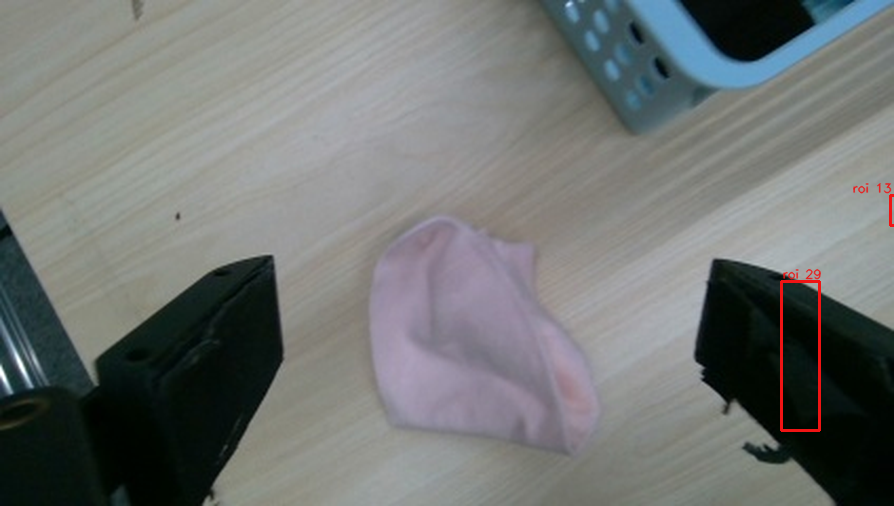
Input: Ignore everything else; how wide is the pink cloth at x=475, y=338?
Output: Approximately 9.6 cm.
